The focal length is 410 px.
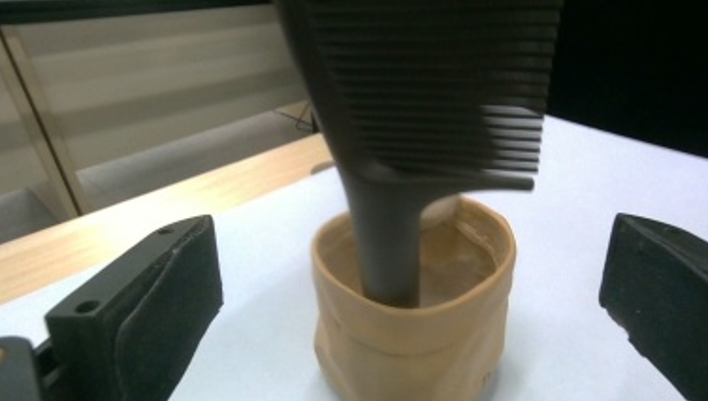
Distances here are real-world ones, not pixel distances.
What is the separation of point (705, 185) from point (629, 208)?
9.4cm

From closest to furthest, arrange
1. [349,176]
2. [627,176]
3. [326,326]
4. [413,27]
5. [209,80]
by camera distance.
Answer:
[413,27] < [349,176] < [326,326] < [627,176] < [209,80]

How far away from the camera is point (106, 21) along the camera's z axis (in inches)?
44.14

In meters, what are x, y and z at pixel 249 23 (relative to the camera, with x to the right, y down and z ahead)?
(-0.355, -0.604, 1.410)

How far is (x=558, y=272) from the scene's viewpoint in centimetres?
24.6

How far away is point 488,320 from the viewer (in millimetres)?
140

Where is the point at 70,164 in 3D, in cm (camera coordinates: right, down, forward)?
(-82.0, -10.3, 120.6)

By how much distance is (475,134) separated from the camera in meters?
0.081

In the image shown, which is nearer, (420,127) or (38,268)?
(420,127)

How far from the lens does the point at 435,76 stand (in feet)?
0.246

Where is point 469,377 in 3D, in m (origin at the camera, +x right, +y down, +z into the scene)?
(0.044, 0.067, 0.151)

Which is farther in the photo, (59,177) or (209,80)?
(209,80)

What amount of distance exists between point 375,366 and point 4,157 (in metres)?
1.321

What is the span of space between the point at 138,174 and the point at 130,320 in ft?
5.494

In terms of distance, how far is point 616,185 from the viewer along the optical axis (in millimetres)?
336

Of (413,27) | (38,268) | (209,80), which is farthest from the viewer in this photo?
(209,80)

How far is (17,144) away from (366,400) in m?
1.304

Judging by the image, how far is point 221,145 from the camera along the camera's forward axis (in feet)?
5.814

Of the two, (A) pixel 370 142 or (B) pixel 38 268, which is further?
(B) pixel 38 268

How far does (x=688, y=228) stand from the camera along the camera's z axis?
0.284 m

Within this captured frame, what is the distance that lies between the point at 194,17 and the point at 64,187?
0.639 metres

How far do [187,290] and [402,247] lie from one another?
5.4cm

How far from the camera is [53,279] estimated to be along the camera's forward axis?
10.57 inches
